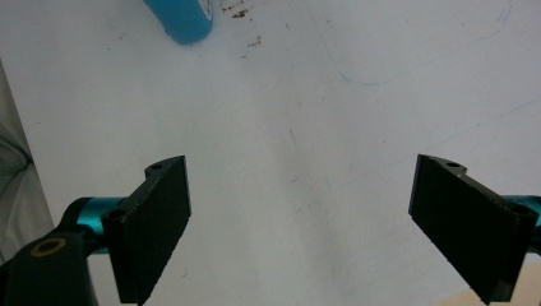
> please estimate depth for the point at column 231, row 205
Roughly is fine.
25 cm
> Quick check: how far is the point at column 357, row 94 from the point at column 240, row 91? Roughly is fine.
11 cm
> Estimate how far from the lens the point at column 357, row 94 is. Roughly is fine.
26 cm
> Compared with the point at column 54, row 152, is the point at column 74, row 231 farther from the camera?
no
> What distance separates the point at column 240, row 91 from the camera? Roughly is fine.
26 cm
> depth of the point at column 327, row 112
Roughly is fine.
26 cm
